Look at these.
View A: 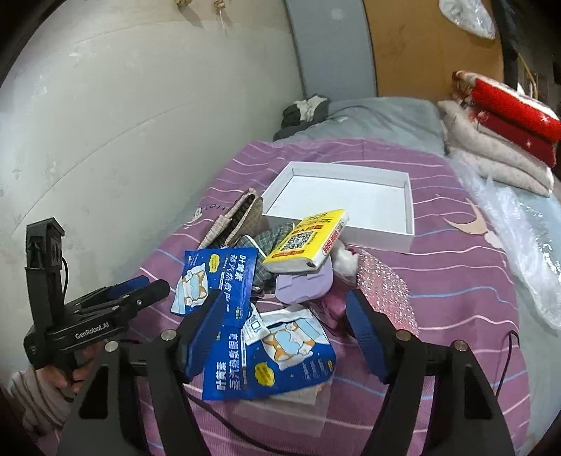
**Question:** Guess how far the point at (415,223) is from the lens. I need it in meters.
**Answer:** Around 0.327 metres.

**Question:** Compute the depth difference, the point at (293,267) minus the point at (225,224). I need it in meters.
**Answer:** Around -0.085 metres.

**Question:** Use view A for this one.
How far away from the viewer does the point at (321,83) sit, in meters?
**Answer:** Around 1.007 metres.

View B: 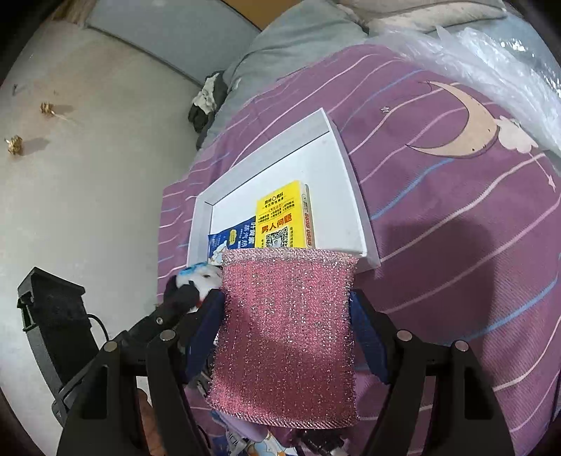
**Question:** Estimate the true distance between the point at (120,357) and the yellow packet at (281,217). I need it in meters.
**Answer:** Around 0.201 metres.

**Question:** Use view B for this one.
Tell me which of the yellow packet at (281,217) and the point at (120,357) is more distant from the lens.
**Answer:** The yellow packet at (281,217).

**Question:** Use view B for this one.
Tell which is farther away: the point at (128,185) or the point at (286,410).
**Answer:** The point at (128,185).

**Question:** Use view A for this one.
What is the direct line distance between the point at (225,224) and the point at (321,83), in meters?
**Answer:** Around 1.156 metres.

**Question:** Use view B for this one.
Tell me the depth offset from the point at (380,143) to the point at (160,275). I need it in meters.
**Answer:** Around 0.194 metres.

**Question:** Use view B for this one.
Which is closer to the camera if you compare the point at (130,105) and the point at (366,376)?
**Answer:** The point at (366,376).

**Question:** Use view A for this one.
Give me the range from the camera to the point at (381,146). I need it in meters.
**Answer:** Around 0.494 metres.

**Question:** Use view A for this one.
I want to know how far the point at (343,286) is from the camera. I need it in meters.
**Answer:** Around 0.216 metres.

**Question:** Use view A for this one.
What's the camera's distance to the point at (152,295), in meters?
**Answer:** Around 0.164 metres.

